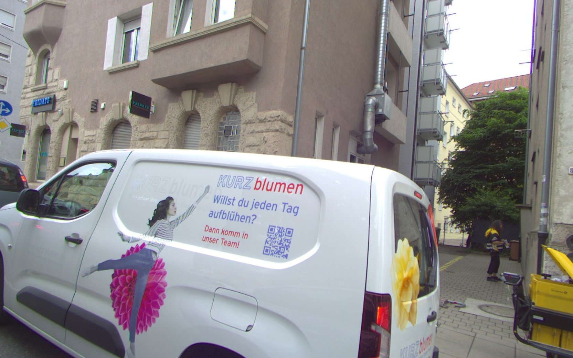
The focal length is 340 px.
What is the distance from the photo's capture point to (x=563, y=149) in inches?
186

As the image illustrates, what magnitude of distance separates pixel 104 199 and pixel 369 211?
6.68 feet

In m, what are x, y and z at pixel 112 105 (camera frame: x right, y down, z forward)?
(-5.82, -2.36, 11.77)

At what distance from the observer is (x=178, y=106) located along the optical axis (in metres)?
9.91

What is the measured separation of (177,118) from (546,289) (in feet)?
29.9

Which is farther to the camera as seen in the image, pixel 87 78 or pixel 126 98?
pixel 87 78

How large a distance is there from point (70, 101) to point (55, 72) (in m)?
2.02

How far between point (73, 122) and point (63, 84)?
180cm

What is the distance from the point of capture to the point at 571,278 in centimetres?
382

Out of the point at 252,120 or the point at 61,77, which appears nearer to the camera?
the point at 252,120

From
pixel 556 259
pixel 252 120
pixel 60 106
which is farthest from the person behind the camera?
pixel 60 106

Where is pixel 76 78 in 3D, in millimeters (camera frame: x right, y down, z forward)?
(-8000, -3659, 13535)

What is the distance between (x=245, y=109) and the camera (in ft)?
27.5

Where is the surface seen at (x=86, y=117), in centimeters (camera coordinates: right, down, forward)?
(-727, -215, 1283)

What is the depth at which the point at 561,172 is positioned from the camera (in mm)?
4715

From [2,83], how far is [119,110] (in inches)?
1074

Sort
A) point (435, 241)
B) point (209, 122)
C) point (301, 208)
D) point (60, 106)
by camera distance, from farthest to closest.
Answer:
point (60, 106)
point (209, 122)
point (435, 241)
point (301, 208)

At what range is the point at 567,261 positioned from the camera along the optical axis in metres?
3.60

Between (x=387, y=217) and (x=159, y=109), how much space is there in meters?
10.1

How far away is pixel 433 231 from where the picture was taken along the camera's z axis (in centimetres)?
210

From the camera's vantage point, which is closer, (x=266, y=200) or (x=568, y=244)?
(x=266, y=200)

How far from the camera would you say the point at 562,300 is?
355 cm

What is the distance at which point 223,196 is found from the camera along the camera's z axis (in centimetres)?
204
